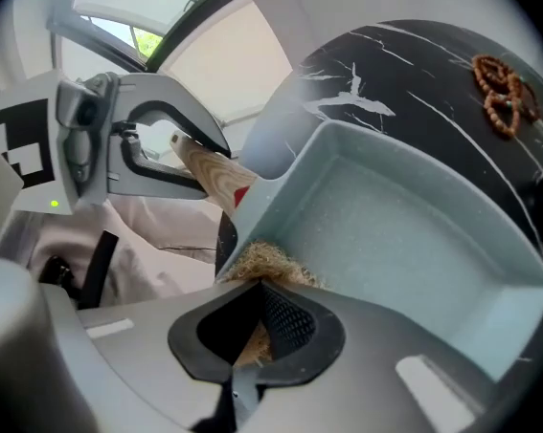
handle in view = YES
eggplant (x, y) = no eggplant in view
